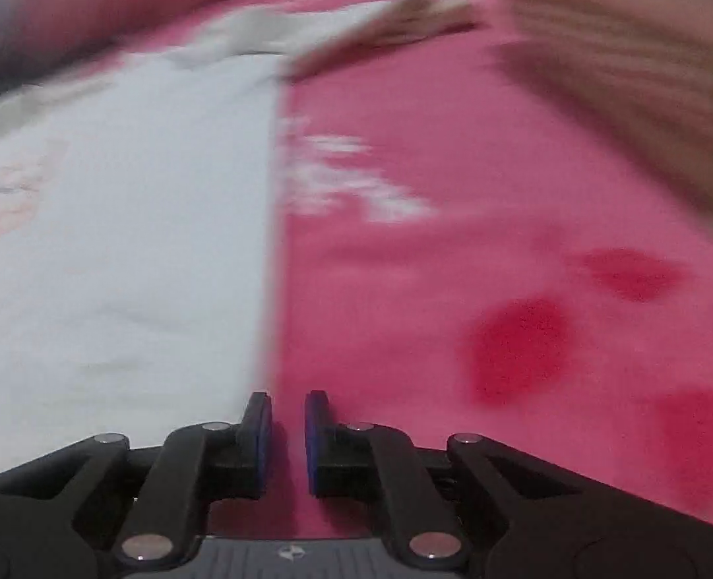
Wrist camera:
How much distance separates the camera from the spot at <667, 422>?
approximately 13.2 cm

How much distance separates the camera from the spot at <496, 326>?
approximately 17.7 cm

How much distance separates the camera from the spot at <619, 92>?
approximately 25.1 cm

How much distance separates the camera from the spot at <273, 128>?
approximately 32.4 cm

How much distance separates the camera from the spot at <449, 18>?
approximately 43.3 cm

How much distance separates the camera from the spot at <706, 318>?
approximately 15.6 cm

